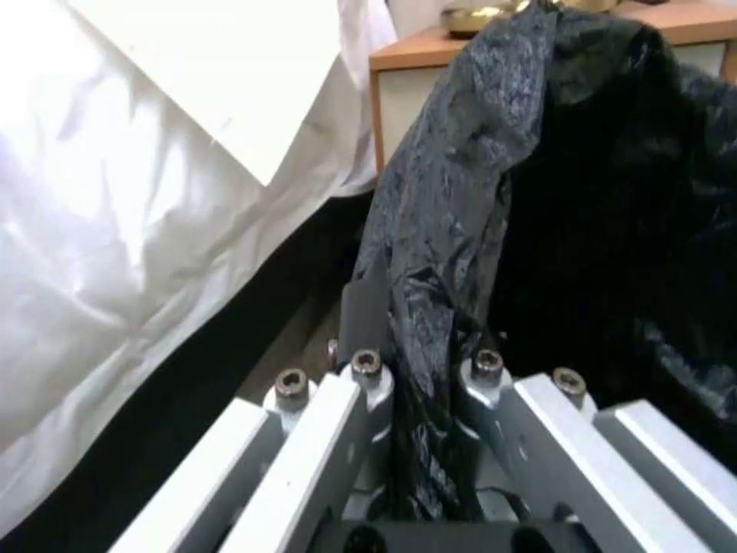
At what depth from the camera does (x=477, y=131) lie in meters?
0.126

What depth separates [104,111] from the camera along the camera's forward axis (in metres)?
0.240

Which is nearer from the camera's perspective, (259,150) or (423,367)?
(423,367)

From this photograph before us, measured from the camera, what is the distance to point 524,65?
128 millimetres

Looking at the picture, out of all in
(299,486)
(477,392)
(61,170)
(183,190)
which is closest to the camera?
(299,486)

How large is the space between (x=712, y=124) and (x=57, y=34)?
339 mm

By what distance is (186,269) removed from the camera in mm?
309

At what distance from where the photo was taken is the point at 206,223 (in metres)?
0.309

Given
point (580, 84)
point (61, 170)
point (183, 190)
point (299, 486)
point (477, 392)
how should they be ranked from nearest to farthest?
point (299, 486), point (477, 392), point (580, 84), point (61, 170), point (183, 190)

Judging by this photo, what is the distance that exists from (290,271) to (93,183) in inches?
11.83

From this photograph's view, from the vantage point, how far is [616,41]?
0.138 m

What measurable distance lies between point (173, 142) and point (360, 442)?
0.809 ft

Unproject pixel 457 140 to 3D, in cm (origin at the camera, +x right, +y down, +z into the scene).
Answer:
(3.1, -3.4, 12.6)

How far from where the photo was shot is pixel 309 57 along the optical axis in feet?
0.851

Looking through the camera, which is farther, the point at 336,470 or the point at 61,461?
the point at 61,461

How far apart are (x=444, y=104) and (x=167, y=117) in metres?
0.216

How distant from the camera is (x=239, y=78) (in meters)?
0.253

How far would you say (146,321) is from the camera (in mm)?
289

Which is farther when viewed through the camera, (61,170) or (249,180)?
(249,180)

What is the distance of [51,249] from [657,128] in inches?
12.52

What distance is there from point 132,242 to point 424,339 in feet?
0.794

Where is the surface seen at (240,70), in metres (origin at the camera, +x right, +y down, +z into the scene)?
(-0.085, -0.105, 0.252)

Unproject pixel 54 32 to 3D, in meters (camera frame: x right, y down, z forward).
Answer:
(-0.185, -0.109, 0.220)
